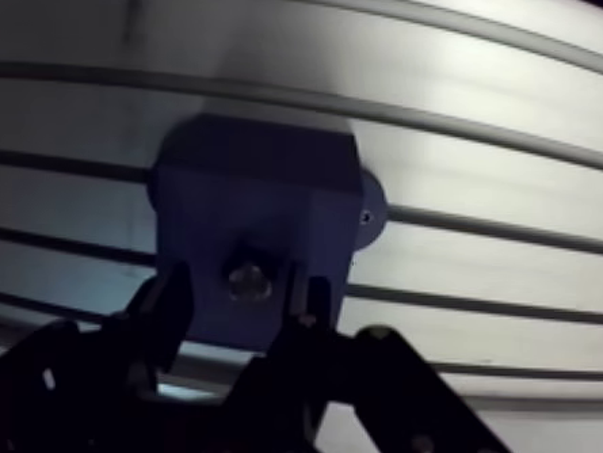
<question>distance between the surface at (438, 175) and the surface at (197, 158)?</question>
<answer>122 millimetres</answer>
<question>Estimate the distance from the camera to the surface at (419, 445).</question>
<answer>90 millimetres</answer>
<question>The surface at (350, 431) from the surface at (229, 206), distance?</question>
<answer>211 millimetres</answer>
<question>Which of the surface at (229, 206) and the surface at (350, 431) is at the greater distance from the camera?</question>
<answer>the surface at (350, 431)</answer>
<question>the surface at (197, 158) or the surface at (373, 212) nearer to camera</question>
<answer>the surface at (197, 158)</answer>
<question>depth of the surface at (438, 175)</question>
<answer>251 millimetres</answer>
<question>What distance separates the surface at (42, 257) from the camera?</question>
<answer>284 millimetres</answer>
